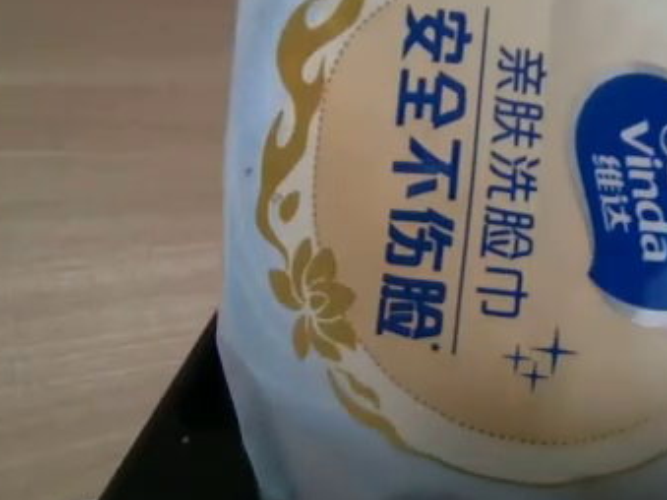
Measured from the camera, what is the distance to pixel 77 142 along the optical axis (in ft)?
1.382

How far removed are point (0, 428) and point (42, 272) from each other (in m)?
0.087

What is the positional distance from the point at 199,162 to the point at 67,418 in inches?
7.00

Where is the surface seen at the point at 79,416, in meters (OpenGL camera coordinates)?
(-0.137, -0.091, -0.366)

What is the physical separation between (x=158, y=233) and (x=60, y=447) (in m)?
0.135

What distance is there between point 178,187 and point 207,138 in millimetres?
43

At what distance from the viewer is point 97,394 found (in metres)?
0.373

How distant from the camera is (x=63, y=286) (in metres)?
0.388

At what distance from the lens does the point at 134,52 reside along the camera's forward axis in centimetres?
45.7

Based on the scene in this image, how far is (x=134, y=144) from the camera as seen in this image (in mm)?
432

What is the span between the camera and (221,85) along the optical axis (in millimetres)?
470

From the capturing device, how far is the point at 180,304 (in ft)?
1.329

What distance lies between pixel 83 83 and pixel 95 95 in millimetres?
11

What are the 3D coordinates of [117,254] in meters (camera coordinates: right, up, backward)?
(-0.128, -0.003, -0.404)

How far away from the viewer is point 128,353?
1.265 feet

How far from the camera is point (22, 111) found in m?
0.418

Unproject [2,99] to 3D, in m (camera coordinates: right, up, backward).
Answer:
(-0.199, 0.091, -0.417)

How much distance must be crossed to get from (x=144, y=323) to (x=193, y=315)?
0.093 ft
